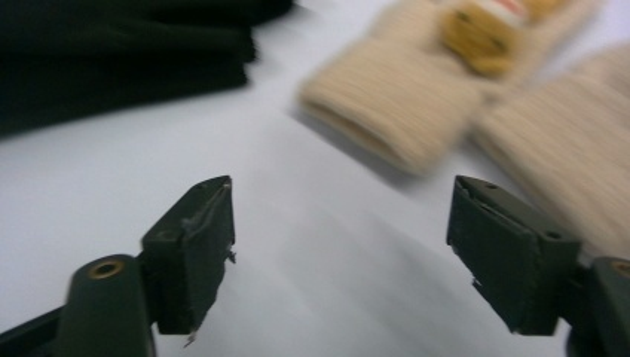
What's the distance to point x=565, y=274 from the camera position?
6.4 centimetres
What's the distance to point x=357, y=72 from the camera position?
14.5 centimetres
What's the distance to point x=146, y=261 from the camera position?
6.4 centimetres
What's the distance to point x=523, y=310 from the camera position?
6.8 centimetres
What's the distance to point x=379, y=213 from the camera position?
13.2 centimetres
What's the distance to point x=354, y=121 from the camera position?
13.4 centimetres
